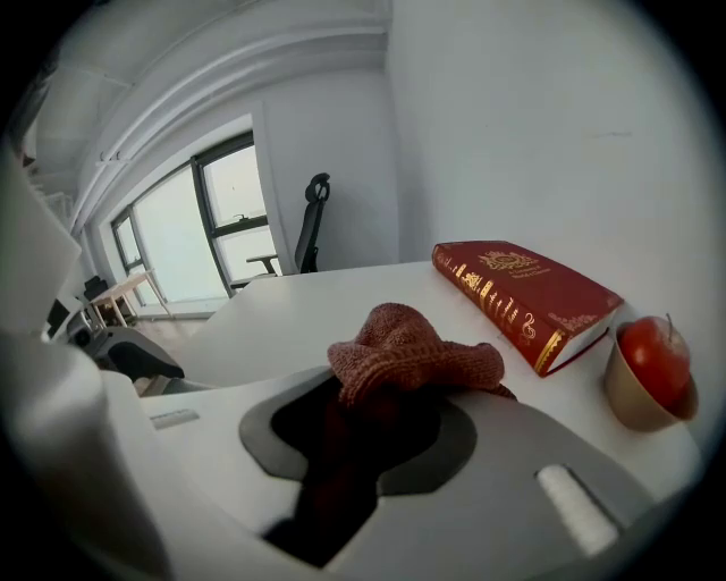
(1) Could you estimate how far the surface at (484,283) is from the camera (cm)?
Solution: I'd say 18.7 centimetres.
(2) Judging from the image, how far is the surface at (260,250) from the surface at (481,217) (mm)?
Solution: ~1973 millimetres
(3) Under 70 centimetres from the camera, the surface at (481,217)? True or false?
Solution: True
